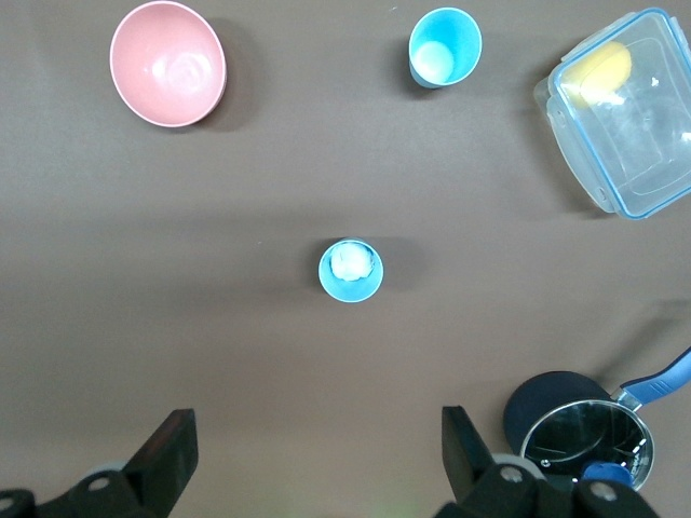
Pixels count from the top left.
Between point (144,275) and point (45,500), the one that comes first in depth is point (144,275).
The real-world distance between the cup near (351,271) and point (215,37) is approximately 32.4 cm.
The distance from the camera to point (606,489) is 9.4 cm.
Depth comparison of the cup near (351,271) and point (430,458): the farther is point (430,458).
